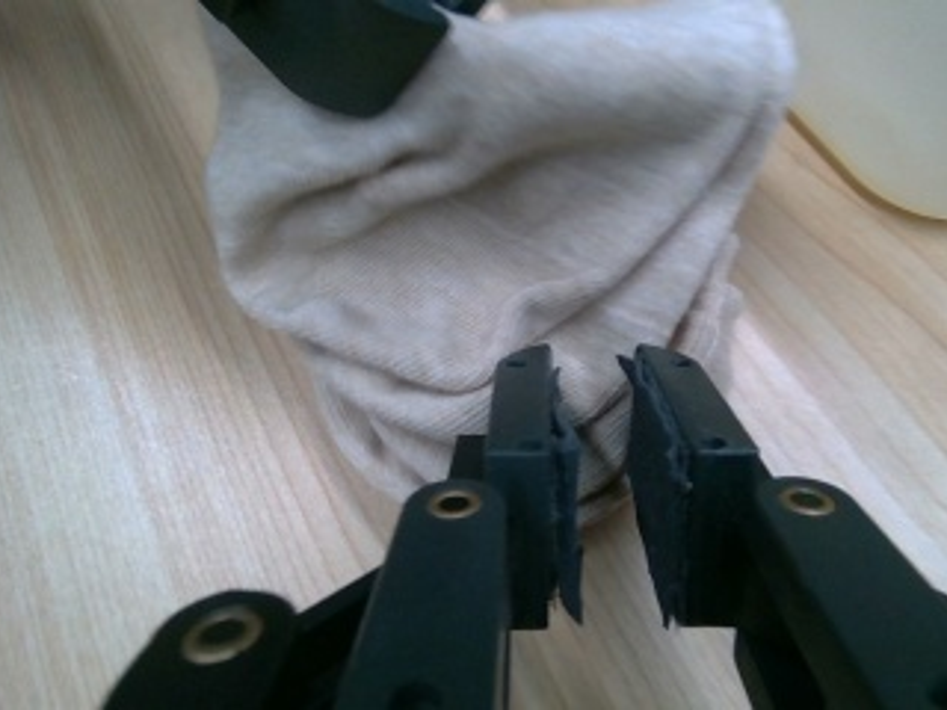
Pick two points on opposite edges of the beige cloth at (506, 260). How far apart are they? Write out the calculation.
Physical span ≈ 7.7 cm
Edge pixels: (224, 265), (730, 257)
Span in the image = √((730 − 224)² + (265 − 257)²) = 506 px
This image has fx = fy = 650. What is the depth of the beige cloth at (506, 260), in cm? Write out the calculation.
Distance from the camera = focal length × physical span / span in the image = 650 × 7.7 / 506 = 9.9 cm
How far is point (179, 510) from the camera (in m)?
0.110
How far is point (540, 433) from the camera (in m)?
0.069
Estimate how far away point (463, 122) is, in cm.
7.9
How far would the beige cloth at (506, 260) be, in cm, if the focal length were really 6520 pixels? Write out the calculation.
Distance from the camera = focal length × physical span / span in the image = 6520 × 7.7 / 506 = 99.2 cm
